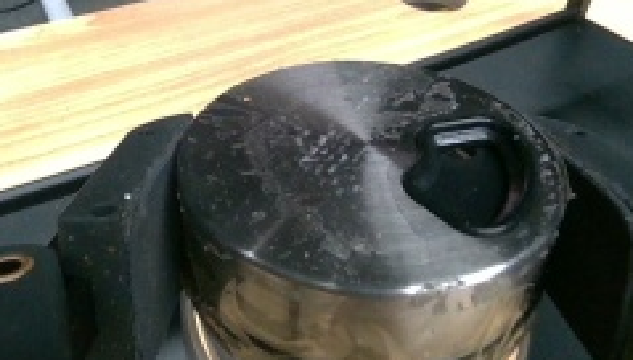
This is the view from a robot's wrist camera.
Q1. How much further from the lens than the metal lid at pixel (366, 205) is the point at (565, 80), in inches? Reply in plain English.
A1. Taking the metal lid at pixel (366, 205) as the reference, the point at (565, 80) is farther away by 9.6 inches.

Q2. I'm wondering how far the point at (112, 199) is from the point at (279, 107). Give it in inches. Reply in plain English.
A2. The direct distance between the point at (279, 107) and the point at (112, 199) works out to 1.1 inches.

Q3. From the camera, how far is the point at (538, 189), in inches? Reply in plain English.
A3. Along the camera's viewing axis, the point at (538, 189) is 2.8 inches out.

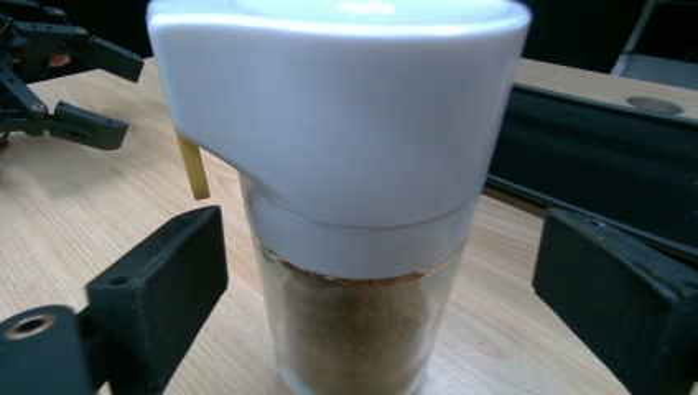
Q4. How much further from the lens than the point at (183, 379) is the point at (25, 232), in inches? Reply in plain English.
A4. Taking the point at (183, 379) as the reference, the point at (25, 232) is farther away by 2.5 inches.

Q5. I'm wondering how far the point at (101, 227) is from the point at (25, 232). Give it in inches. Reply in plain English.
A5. The direct distance between the point at (25, 232) and the point at (101, 227) works out to 1.6 inches.

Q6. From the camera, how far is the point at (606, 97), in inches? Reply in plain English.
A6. Along the camera's viewing axis, the point at (606, 97) is 13.5 inches out.

